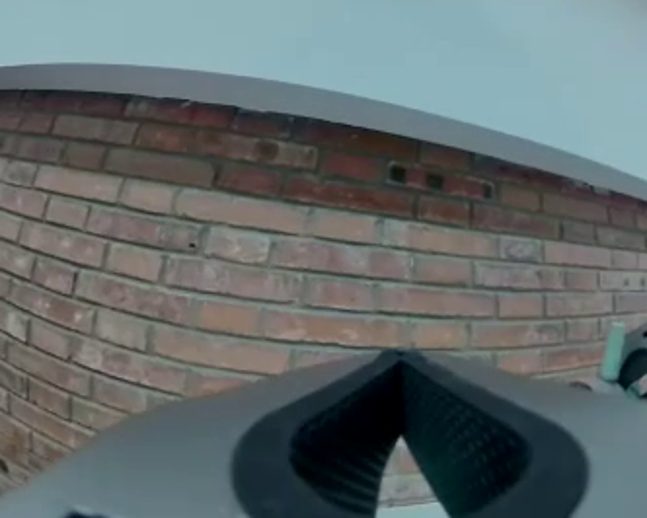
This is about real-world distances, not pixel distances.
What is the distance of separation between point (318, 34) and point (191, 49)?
0.20 meters

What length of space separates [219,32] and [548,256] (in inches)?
29.59

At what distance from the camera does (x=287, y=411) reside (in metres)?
0.08

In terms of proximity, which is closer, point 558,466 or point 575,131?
point 558,466

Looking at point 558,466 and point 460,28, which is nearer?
point 558,466

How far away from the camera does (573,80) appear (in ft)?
1.30

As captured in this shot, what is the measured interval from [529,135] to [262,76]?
1.439ft

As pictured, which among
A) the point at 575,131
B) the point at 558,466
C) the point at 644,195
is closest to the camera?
the point at 558,466

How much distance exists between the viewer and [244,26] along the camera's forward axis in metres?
0.39

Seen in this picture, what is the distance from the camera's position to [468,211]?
20.28 inches

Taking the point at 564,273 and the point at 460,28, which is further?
the point at 564,273

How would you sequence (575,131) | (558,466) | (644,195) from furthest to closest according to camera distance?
(644,195), (575,131), (558,466)

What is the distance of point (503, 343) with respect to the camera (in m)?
0.50

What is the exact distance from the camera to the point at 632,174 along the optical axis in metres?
0.38

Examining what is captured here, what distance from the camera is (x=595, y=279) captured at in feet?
1.67

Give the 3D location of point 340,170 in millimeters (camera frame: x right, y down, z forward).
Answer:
(26, -159, 518)

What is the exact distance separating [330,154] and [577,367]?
2.302 ft

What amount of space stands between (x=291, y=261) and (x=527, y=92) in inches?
20.53

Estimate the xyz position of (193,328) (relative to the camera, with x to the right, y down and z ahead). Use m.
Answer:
(-0.215, 0.116, 0.496)

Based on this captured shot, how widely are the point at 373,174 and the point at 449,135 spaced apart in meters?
0.15

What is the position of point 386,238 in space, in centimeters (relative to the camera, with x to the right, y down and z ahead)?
(11.0, -3.5, 51.0)

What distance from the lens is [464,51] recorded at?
392 millimetres

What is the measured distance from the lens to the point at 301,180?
51.6cm
